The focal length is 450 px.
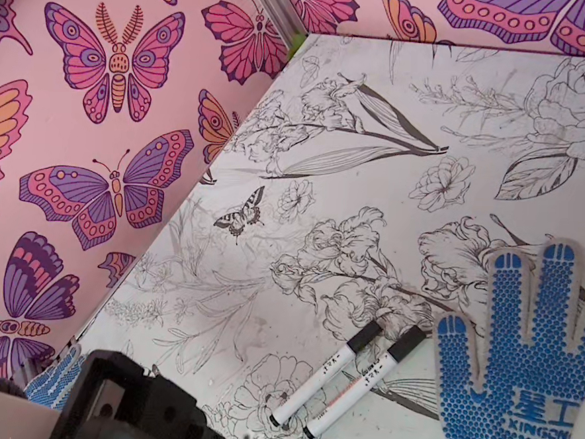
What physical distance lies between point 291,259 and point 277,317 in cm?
6.9

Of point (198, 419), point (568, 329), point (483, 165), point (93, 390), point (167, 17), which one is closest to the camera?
point (93, 390)

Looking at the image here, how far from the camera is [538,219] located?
17.30 inches

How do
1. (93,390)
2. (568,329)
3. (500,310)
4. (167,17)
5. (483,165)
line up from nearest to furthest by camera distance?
(93,390)
(568,329)
(500,310)
(483,165)
(167,17)

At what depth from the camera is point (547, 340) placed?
381 millimetres

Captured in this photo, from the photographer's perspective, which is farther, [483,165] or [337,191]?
[337,191]

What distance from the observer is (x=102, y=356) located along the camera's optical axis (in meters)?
0.159

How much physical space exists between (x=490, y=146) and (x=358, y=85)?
0.210m

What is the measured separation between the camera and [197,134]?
30.63 inches

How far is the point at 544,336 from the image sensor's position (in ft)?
1.254

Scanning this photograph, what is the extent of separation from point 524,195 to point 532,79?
0.436 feet

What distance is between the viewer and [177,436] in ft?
0.560

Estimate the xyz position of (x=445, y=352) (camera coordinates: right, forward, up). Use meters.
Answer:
(0.124, 0.410, -0.106)

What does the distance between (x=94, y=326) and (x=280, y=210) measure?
349 mm

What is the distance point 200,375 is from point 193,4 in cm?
52.7

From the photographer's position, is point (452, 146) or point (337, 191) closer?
point (452, 146)

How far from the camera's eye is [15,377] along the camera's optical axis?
70.8cm

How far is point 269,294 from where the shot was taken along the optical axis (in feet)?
1.760

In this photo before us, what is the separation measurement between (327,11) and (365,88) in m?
0.181

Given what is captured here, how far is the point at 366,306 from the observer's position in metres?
0.471

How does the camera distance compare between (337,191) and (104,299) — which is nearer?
(337,191)

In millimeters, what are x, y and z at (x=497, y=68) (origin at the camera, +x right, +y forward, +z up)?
(215, 545, 154)

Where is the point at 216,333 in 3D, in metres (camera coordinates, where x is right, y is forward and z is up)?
(-0.098, 0.545, -0.132)
